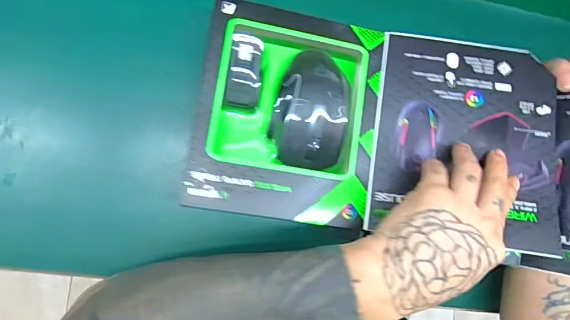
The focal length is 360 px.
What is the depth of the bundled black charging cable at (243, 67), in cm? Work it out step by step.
Edges: (250, 34), (239, 108)
Physical size ≈ 6.7 cm
Apparent size = √((250 - 239)² + (108 - 34)²) = 75 px
Distance = focal length · physical size / apparent size = 360 · 6.7 / 75 = 32.2 cm
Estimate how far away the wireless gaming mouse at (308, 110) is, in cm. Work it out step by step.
Edges: (323, 51), (297, 167)
Physical size ≈ 11.0 cm
Apparent size = √((323 - 297)² + (167 - 51)²) = 119 px
Distance = focal length · physical size / apparent size = 360 · 11.0 / 119 = 33.3 cm
